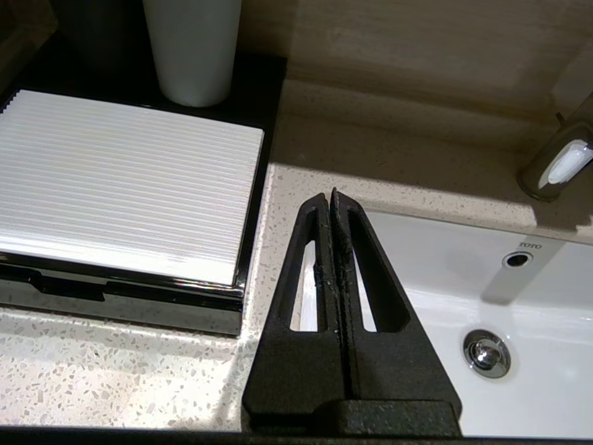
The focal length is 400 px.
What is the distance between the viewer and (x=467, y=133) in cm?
44.1

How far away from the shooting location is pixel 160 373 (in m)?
0.27

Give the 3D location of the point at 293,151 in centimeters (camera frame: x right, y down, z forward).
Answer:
(-0.3, -7.2, 41.1)

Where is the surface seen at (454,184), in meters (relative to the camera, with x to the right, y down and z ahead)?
(0.164, -0.039, 0.414)

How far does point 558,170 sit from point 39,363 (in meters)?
0.47

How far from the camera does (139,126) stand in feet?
1.01

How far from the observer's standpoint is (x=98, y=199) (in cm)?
26.4

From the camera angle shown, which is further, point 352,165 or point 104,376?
point 352,165

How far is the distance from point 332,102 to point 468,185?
0.550ft

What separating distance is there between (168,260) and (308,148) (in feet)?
0.72

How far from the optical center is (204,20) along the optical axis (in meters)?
0.28

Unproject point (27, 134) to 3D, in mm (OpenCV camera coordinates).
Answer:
(-195, -64, 290)

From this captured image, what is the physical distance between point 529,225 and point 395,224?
0.13 m

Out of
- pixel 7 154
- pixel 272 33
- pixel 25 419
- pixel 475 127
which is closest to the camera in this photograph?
pixel 25 419

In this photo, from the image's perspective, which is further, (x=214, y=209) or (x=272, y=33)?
(x=272, y=33)

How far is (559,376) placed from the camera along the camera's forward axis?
458 millimetres

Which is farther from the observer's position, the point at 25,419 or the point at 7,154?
the point at 7,154

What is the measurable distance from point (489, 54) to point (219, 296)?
0.34 meters

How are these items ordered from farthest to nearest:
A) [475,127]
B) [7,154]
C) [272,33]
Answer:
[475,127]
[272,33]
[7,154]

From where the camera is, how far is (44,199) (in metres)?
0.26

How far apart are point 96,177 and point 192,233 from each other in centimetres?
8.1

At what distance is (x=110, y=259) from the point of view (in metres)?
0.24

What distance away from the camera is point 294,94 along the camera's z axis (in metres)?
0.43
